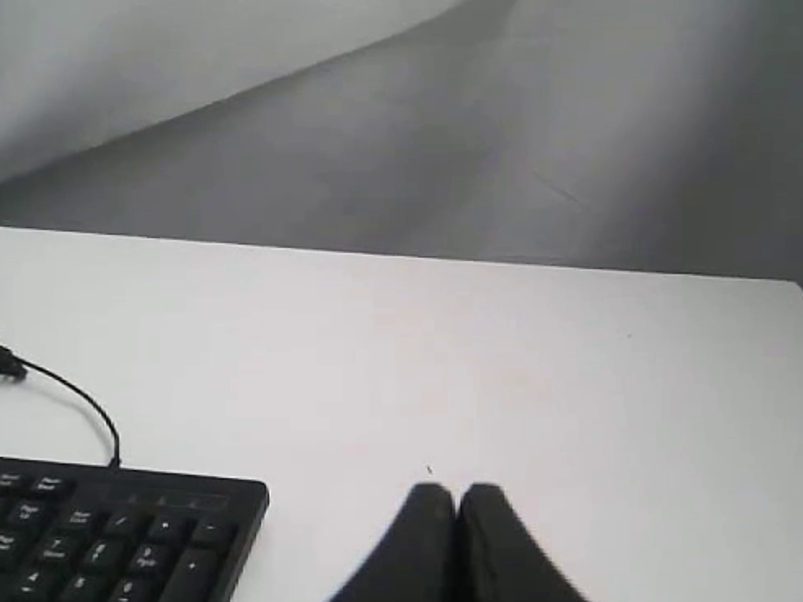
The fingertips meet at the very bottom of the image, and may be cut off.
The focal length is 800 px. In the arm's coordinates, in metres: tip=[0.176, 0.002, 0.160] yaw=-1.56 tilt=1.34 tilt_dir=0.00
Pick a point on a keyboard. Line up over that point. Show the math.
Keyboard: pixel (70, 563)
Where the gripper would land: below the picture
Gap right in the picture: about -0.144 m
Gap up in the picture: about 0.150 m
Picture right, in the arm's axes = (cos(yaw), sin(yaw)) = (cos(-1.56), sin(-1.56)) = (0.011, -1.000)
Picture up, in the arm's axes = (-sin(yaw), cos(yaw)) = (1.000, 0.011)
Move = gap right * picture right + gap up * picture up = -0.144 * (0.011, -1.000) + 0.150 * (1.000, 0.011) = (0.148, 0.146) m
Target = tip + move = (0.176, 0.002) + (0.148, 0.146) = (0.324, 0.148) m
Length of the move = sqrt(0.148^2 + 0.146^2) = 0.208 m
Lined up to begin with (within 0.02 m)? 0.208 >= 0.02, so no
